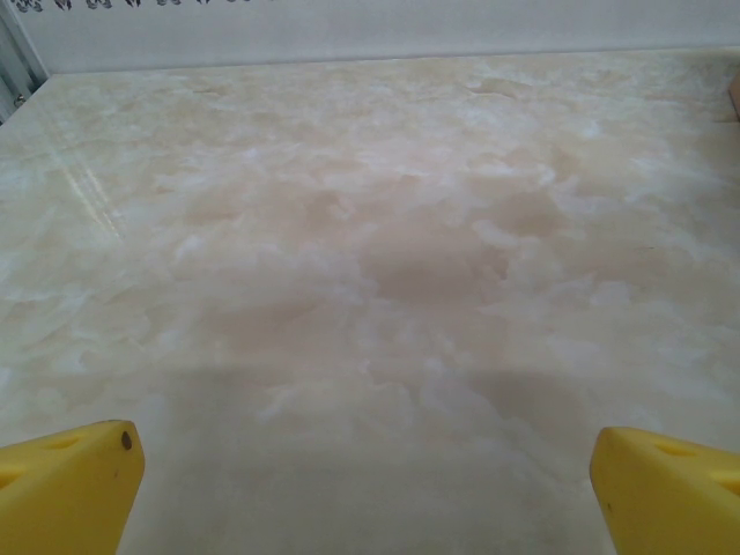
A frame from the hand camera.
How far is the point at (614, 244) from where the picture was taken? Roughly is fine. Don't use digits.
twenty-two centimetres
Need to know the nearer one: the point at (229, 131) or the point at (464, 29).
the point at (229, 131)
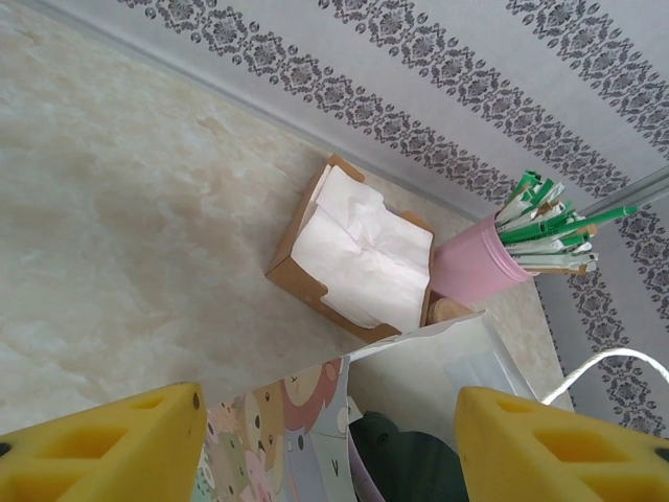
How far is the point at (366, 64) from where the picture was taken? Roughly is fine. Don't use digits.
fifty-nine centimetres
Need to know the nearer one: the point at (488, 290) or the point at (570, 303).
the point at (488, 290)
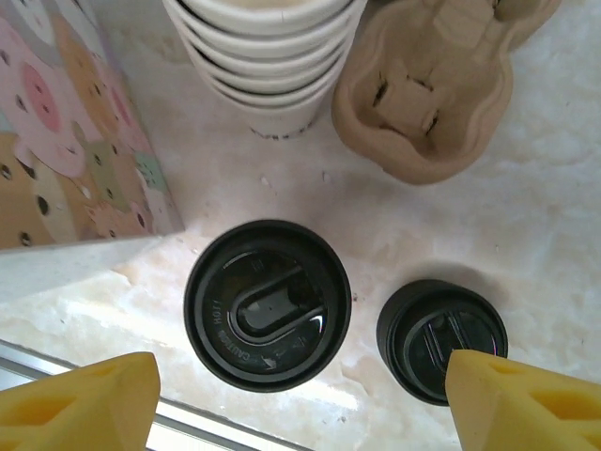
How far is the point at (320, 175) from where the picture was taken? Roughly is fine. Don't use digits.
thirty-one centimetres
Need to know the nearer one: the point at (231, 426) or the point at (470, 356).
the point at (470, 356)
